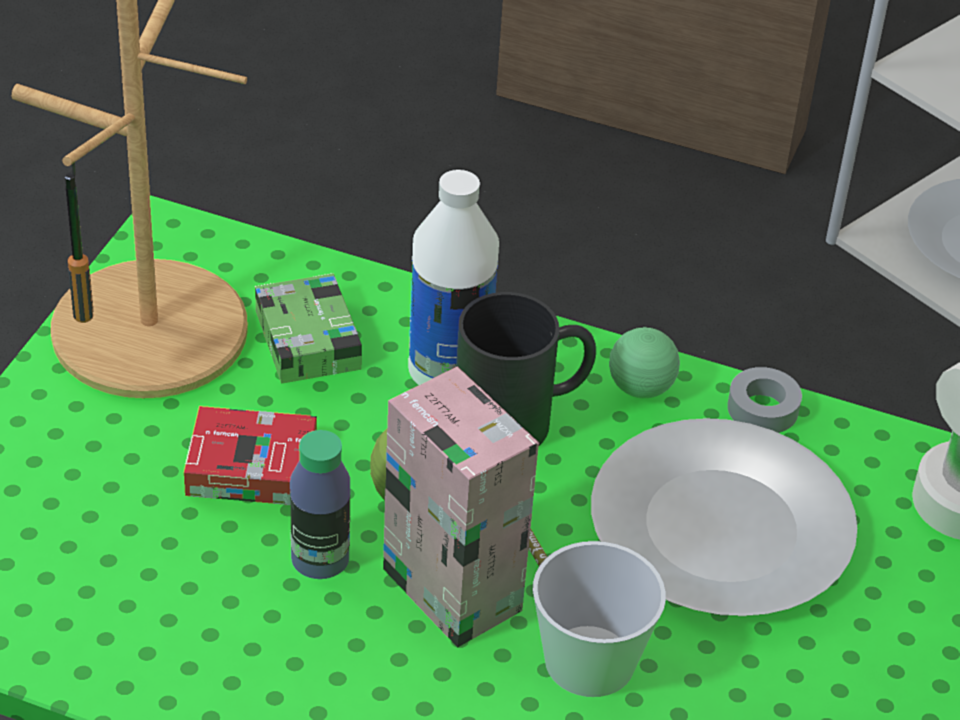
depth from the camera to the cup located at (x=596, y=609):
159 centimetres
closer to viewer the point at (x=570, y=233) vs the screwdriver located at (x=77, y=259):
the screwdriver located at (x=77, y=259)
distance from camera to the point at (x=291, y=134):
303 centimetres
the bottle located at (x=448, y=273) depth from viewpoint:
168 centimetres
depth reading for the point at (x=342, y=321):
178 centimetres
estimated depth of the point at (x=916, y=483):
170 centimetres
